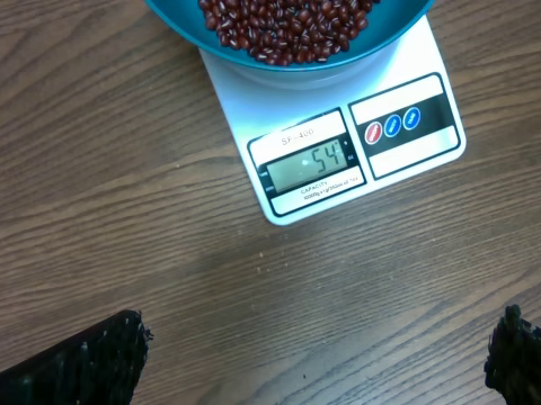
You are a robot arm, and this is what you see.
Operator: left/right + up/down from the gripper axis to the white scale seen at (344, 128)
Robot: 1.3 centimetres right; 0.9 centimetres up
